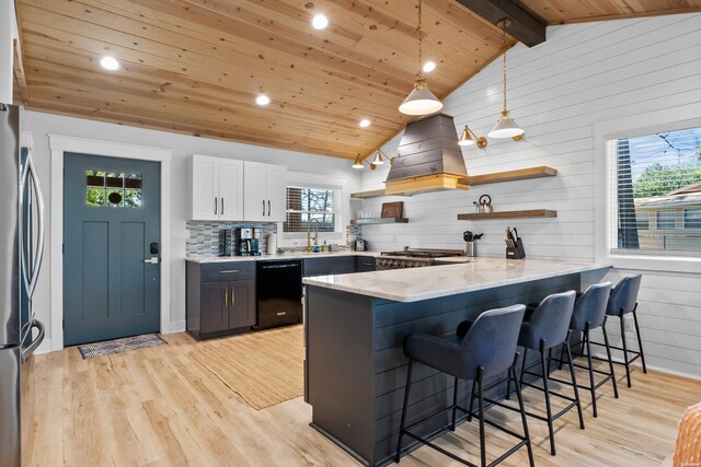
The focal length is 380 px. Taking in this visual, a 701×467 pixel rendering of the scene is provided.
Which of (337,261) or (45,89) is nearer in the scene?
(45,89)

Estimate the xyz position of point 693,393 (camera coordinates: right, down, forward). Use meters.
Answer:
(2.66, 1.24, 2.98)

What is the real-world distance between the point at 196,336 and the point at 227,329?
0.34 m

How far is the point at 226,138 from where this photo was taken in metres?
5.16

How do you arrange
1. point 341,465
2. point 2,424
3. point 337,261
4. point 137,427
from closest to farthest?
1. point 2,424
2. point 341,465
3. point 137,427
4. point 337,261

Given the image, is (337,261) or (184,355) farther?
(337,261)

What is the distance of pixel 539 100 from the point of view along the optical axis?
13.9 ft

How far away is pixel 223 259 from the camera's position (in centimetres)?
454

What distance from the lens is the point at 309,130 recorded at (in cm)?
544

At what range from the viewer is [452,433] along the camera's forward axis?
2396mm

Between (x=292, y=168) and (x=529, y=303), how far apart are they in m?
3.94

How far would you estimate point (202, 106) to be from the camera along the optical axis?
440cm

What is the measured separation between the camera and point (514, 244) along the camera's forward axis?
4.23 meters

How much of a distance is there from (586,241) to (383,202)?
10.0 feet

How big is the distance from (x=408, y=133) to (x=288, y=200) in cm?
216

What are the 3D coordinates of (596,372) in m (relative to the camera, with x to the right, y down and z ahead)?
(2.02, 1.14, 3.16)

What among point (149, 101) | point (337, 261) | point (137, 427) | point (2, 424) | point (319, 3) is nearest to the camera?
point (2, 424)

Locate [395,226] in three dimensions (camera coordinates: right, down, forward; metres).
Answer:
(0.71, -0.10, 6.01)

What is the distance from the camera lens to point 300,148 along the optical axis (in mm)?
5887

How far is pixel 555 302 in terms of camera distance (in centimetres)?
222

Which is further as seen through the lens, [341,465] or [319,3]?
[319,3]

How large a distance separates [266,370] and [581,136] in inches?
152

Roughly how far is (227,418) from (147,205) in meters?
3.00
